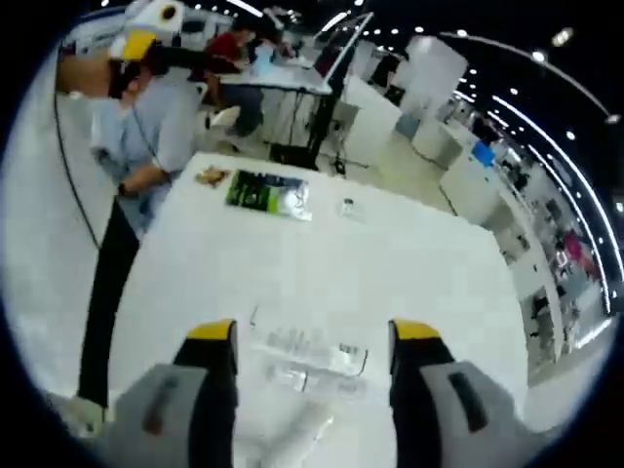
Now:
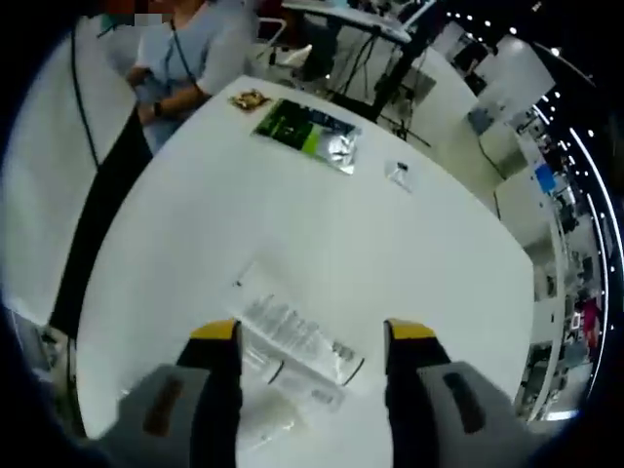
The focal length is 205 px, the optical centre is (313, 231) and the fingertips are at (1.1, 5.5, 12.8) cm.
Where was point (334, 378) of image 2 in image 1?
[350, 372]
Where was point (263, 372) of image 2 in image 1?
[294, 384]
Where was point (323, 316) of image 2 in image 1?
[326, 329]
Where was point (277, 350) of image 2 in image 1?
[298, 363]
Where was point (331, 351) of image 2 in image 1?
[339, 351]
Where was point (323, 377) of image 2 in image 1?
[341, 374]
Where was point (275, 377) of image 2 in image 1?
[305, 385]
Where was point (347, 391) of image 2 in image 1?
[364, 379]
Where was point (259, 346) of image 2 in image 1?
[285, 365]
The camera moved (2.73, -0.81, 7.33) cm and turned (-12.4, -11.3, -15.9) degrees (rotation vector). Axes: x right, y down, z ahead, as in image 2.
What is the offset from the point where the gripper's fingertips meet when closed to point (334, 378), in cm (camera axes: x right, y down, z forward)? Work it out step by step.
Same point in image 1: (350, 372)
Lens distortion: large, but it mostly cancels out here
With the camera's turn undone = (350, 372) rotated by (12.4, 11.3, 15.9) degrees = (354, 328)
Shift in y = 328 - 378 = -50 px
Pixels from centre = 328 - 231 = 97 px
Depth = (focal length * move down - pixels from centre * move ahead) / shift = (205 * (-0.81) - 97 * 7.33) / (-50) = (-166.05 - 711.01) / (-50) = -877.06 / (-50) = 17.5 cm
Right of the camera ~ 2.3 cm
Down from the camera ~ 15.7 cm
Offset = (right, down, depth) - fingertips = (2.3, 15.7, 17.5) - (1.1, 5.5, 12.8) = (1.2, 10.2, 4.7) cm
If I closed now, would that point be between the fingertips? no
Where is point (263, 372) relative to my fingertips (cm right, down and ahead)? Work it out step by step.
Same point in image 1: (294, 384)
Lens distortion: large, but it mostly cancels out here
With the camera's turn undone = (294, 384) rotated by (12.4, 11.3, 15.9) degrees = (304, 318)
Shift in y = 318 - 372 = -54 px
Pixels from centre = 318 - 231 = 87 px
Depth = (focal length * move down - pixels from centre * move ahead) / shift = (205 * (-0.81) - 87 * 7.33) / (-54) = (-166.05 - 637.71) / (-54) = -803.76 / (-54) = 14.9 cm
Right of the camera ~ -4.5 cm
Down from the camera ~ 12.9 cm
Offset = (right, down, depth) - fingertips = (-4.5, 12.9, 14.9) - (1.1, 5.5, 12.8) = (-5.6, 7.4, 2.1) cm
If I closed now, would that point be between the fingertips? no
